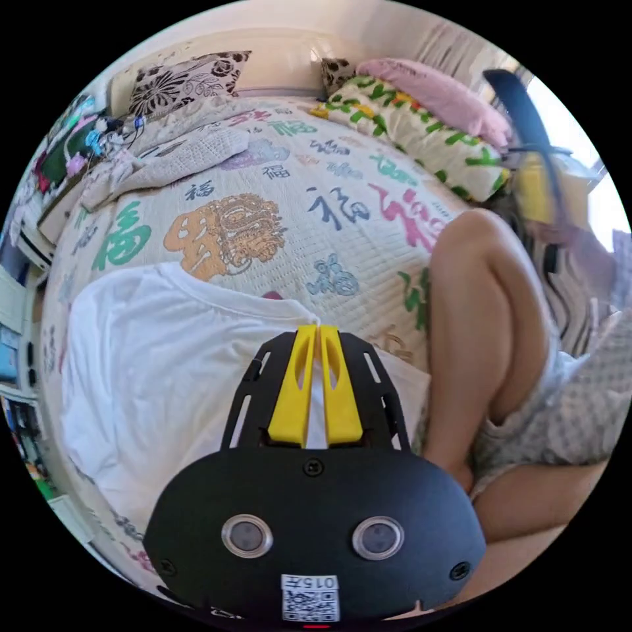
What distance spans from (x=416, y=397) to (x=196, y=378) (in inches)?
12.08

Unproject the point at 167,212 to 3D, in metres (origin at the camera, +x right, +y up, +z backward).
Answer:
(-0.300, 0.216, -0.255)

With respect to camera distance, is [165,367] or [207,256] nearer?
[165,367]

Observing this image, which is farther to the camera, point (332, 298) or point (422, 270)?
point (422, 270)

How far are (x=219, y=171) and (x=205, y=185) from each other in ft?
0.20

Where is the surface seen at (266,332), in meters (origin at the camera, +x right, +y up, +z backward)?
(-0.063, -0.014, -0.225)

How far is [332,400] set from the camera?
0.07m

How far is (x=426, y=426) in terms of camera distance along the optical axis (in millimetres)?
234

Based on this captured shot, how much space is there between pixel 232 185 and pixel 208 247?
17.5cm

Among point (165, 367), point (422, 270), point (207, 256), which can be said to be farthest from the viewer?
point (422, 270)

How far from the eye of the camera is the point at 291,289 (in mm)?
249

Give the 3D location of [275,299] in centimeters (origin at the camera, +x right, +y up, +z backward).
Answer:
(-5.6, 2.9, -24.0)

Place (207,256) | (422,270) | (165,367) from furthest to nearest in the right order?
1. (422,270)
2. (207,256)
3. (165,367)

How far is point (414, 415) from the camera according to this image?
236 millimetres

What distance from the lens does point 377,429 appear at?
0.06 metres

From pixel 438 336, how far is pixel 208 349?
1.042ft

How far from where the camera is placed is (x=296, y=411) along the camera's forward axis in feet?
0.22

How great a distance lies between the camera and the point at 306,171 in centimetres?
34.8

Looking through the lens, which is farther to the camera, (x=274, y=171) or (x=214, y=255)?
(x=274, y=171)

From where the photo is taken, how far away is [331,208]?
12.47 inches

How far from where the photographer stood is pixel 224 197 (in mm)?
286

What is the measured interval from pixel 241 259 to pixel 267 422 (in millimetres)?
247

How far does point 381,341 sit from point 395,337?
27 millimetres
